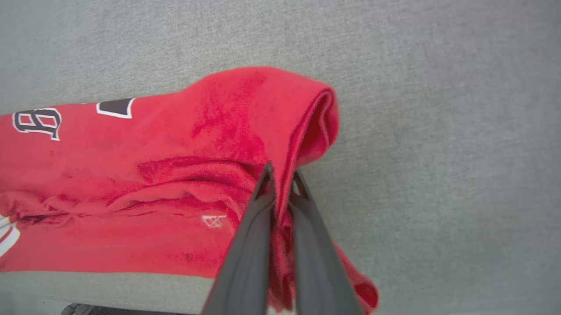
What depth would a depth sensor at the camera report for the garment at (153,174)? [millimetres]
146 mm

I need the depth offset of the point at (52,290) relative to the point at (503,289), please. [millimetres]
79 mm

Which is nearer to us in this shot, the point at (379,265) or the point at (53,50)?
the point at (379,265)

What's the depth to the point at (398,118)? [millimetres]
131 mm

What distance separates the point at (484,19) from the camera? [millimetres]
123 mm

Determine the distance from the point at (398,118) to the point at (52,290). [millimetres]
341 mm

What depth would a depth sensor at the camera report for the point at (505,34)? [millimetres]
120 mm

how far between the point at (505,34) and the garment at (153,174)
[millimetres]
240 mm

